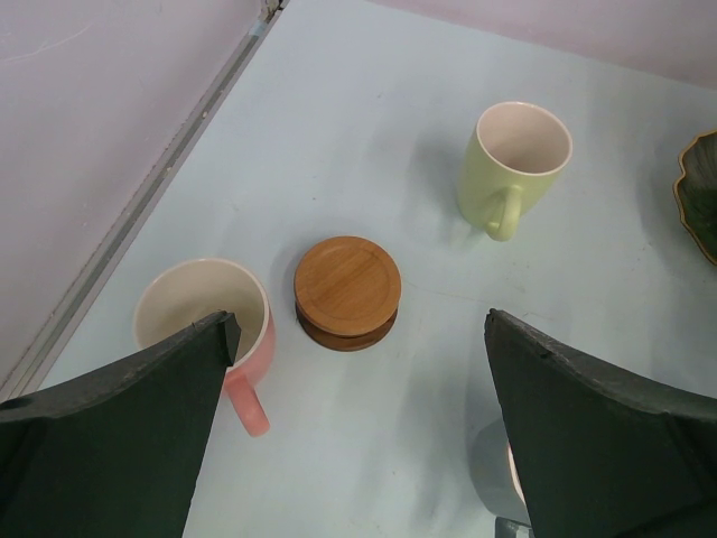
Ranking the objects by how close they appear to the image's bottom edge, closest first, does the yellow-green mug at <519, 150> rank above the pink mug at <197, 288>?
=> No.
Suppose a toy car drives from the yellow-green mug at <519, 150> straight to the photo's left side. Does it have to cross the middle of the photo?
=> Yes.
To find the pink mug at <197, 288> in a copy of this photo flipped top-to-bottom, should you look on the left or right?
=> Left.
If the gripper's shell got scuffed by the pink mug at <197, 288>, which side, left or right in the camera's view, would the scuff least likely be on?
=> Right.
